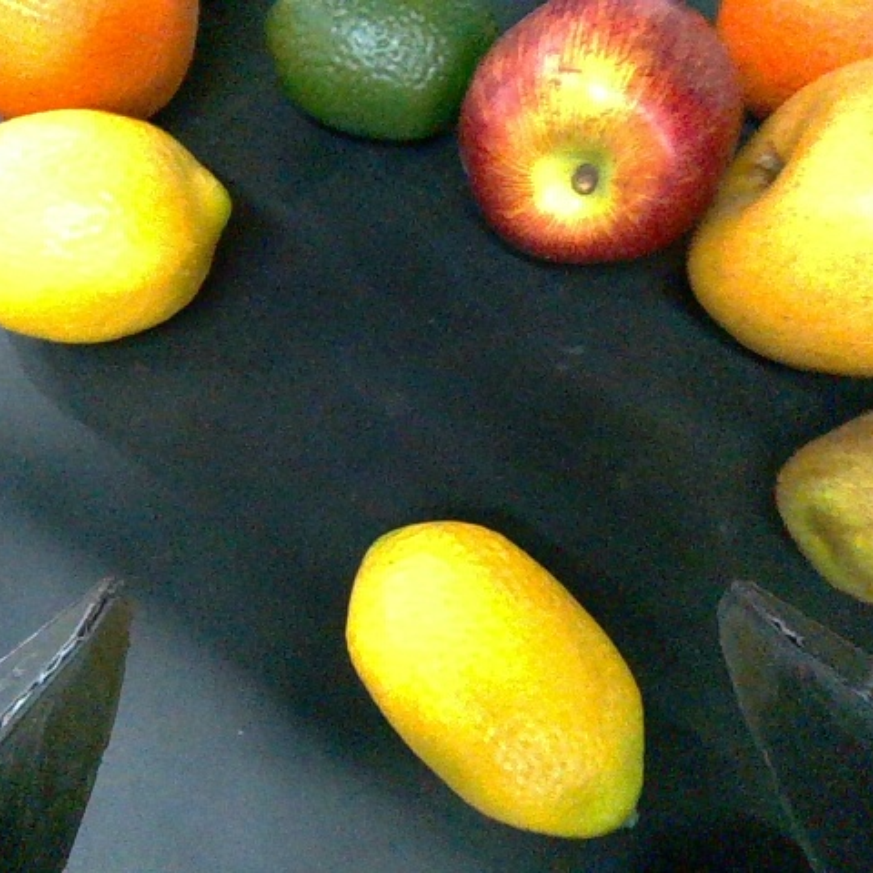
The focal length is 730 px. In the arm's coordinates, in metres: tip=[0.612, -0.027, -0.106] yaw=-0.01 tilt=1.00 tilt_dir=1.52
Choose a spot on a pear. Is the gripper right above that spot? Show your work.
Pear: at (870, 501)
Spot straight below the gripper: (368, 687)
Error right in the picture ≈ 0.126 m
Error up in the picture ≈ 0.046 m
Picture right, in the arm's axes = (cos(yaw), sin(yaw)) = (cos(-0.01), sin(-0.01)) = (1.000, -0.010)
Picture up, in the arm's axes = (-sin(yaw), cos(yaw)) = (0.010, 1.000)
Move = error right * picture right + error up * picture up = 0.126 * (1.000, -0.010) + 0.046 * (0.010, 1.000) = (0.126, 0.045) m
Goal = tip + move = (0.612, -0.027) + (0.126, 0.045) = (0.738, 0.018) m
Distance to move = sqrt(0.126^2 + 0.045^2) = 0.134 m
Lined up (within 0.02 m)? 0.134 >= 0.02, so no
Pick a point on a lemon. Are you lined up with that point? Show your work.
Lemon: at (497, 673)
Spot straight below the gripper: (368, 687)
Error right in the picture ≈ 0.027 m
Error up in the picture ≈ 0.001 m
Picture right, in the arm's axes = (cos(yaw), sin(yaw)) = (cos(-0.01), sin(-0.01)) = (1.000, -0.010)
Picture up, in the arm's axes = (-sin(yaw), cos(yaw)) = (0.010, 1.000)
Move = error right * picture right + error up * picture up = 0.027 * (1.000, -0.010) + 0.001 * (0.010, 1.000) = (0.027, 0.001) m
Goal = tip + move = (0.612, -0.027) + (0.027, 0.001) = (0.639, -0.026) m
Distance to move = sqrt(0.027^2 + 0.001^2) = 0.027 m
Lined up (within 0.02 m)? 0.027 >= 0.02, so no
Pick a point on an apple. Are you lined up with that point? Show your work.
Apple: at (597, 124)
Spot straight below the gripper: (368, 687)
Error right in the picture ≈ 0.057 m
Error up in the picture ≈ 0.140 m
Picture right, in the arm's axes = (cos(yaw), sin(yaw)) = (cos(-0.01), sin(-0.01)) = (1.000, -0.010)
Picture up, in the arm's axes = (-sin(yaw), cos(yaw)) = (0.010, 1.000)
Move = error right * picture right + error up * picture up = 0.057 * (1.000, -0.010) + 0.140 * (0.010, 1.000) = (0.058, 0.139) m
Goal = tip + move = (0.612, -0.027) + (0.058, 0.139) = (0.670, 0.112) m
Distance to move = sqrt(0.058^2 + 0.139^2) = 0.151 m
Lined up (within 0.02 m)? 0.151 >= 0.02, so no
